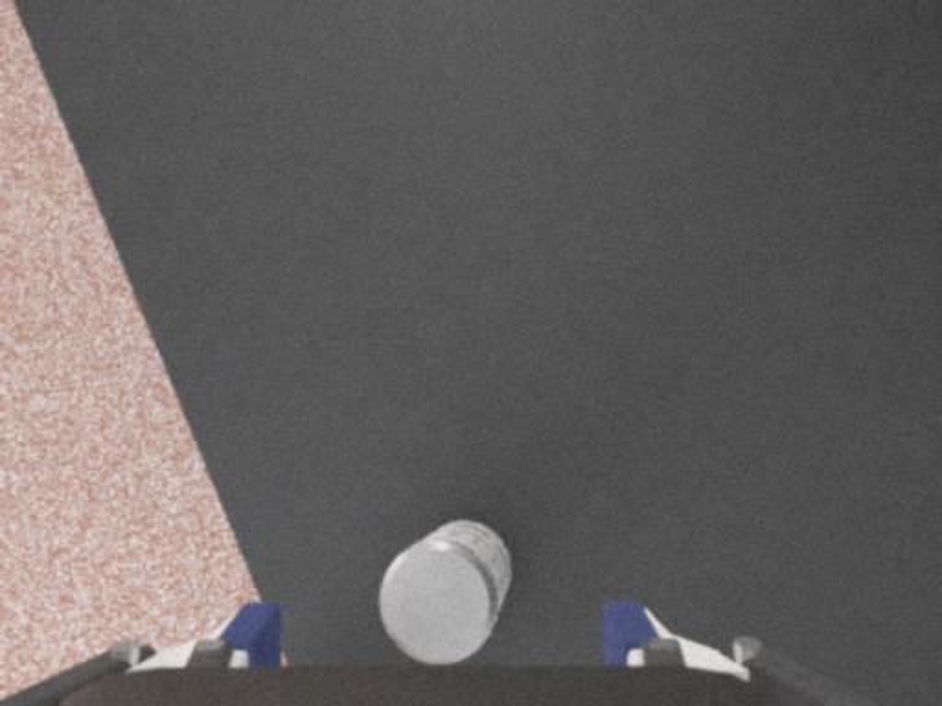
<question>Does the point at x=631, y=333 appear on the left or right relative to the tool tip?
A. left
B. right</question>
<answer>B</answer>
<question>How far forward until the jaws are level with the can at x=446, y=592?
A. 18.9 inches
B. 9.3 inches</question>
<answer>B</answer>
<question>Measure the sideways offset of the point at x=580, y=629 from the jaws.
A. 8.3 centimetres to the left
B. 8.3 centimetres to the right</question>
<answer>B</answer>
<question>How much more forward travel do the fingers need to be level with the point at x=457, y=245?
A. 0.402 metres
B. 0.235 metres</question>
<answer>A</answer>
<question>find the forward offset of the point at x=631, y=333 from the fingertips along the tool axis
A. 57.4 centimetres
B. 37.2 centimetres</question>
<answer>B</answer>
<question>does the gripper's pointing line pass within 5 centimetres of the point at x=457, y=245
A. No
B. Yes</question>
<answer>A</answer>
